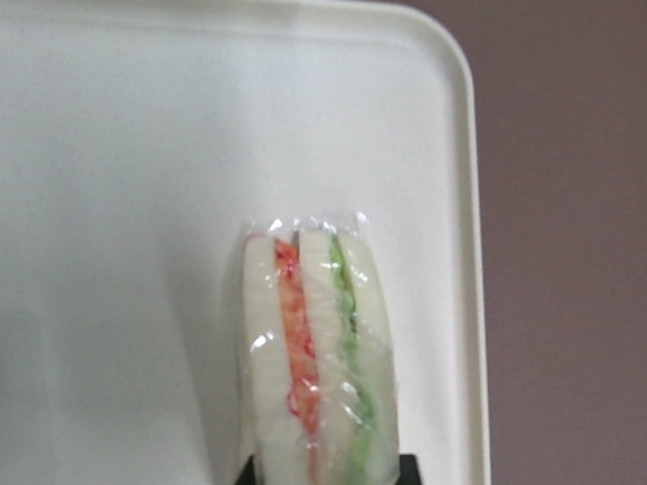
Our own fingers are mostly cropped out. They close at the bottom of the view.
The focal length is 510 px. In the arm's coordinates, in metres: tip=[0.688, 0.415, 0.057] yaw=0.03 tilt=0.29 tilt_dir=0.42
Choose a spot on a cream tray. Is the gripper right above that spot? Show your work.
Cream tray: at (100, 184)
Where the gripper would land: (336, 476)
Error right in the image ≈ -0.077 m
Error up in the image ≈ 0.099 m
Image right, in the arm's axes = (cos(yaw), sin(yaw)) = (cos(0.03), sin(0.03)) = (1.000, 0.030)
Image up, in the arm's axes = (-sin(yaw), cos(yaw)) = (-0.030, 1.000)
Move = error right × image right + error up × image up = -0.077 × (1.000, 0.030) + 0.099 × (-0.030, 1.000) = (-0.080, 0.097) m
Goal = tip + move = (0.688, 0.415) + (-0.080, 0.097) = (0.608, 0.512) m
Distance to move = √((-0.080)² + 0.097²) = 0.126 m
Lined up (within 0.02 m)? 0.126 ≥ 0.02, so no
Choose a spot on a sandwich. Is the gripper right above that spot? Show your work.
Sandwich: at (317, 415)
Where the gripper would land: (336, 476)
Error right in the image ≈ -0.007 m
Error up in the image ≈ 0.022 m
Image right, in the arm's axes = (cos(yaw), sin(yaw)) = (cos(0.03), sin(0.03)) = (1.000, 0.030)
Image up, in the arm's axes = (-sin(yaw), cos(yaw)) = (-0.030, 1.000)
Move = error right × image right + error up × image up = -0.007 × (1.000, 0.030) + 0.022 × (-0.030, 1.000) = (-0.008, 0.022) m
Goal = tip + move = (0.688, 0.415) + (-0.008, 0.022) = (0.680, 0.437) m
Distance to move = √((-0.008)² + 0.022²) = 0.023 m
Lined up (within 0.02 m)? 0.023 ≥ 0.02, so no
